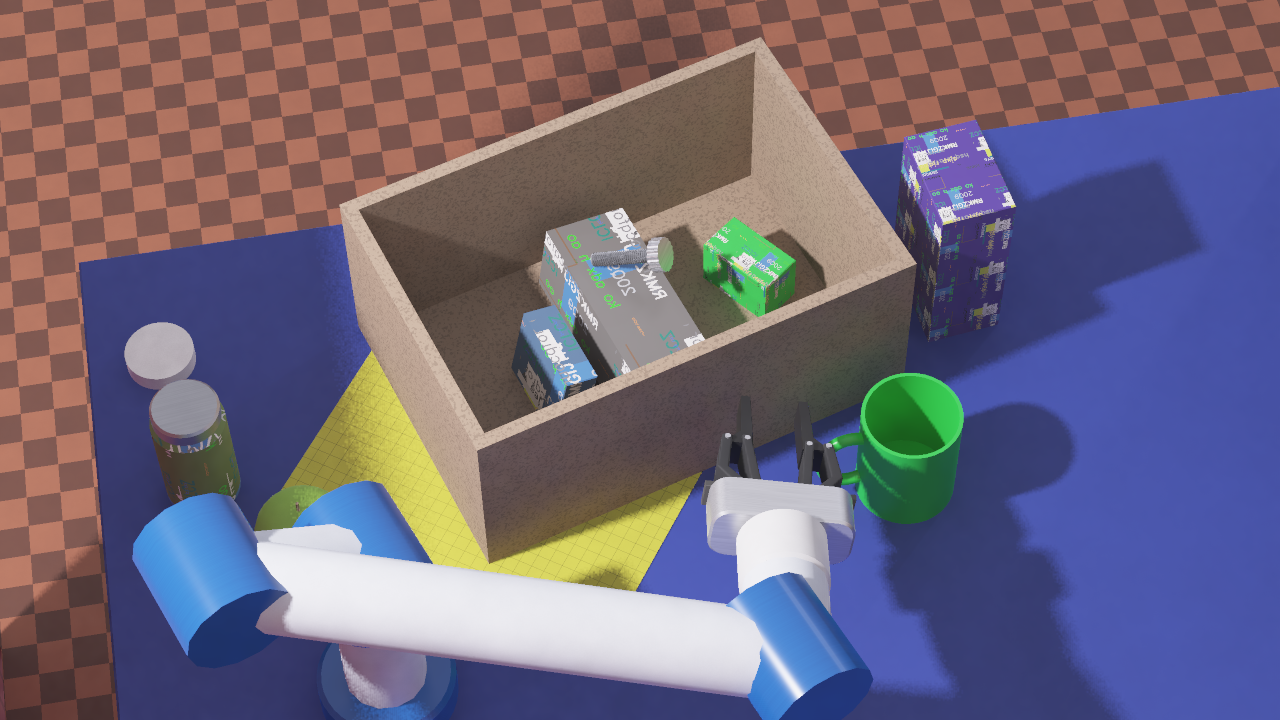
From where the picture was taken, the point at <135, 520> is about 2.40 m away.
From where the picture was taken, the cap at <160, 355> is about 2.47 m away.
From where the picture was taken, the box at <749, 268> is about 2.47 m away.
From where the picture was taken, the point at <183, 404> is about 2.32 m away.
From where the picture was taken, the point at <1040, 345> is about 2.49 m away.
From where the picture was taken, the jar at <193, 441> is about 2.31 m away.
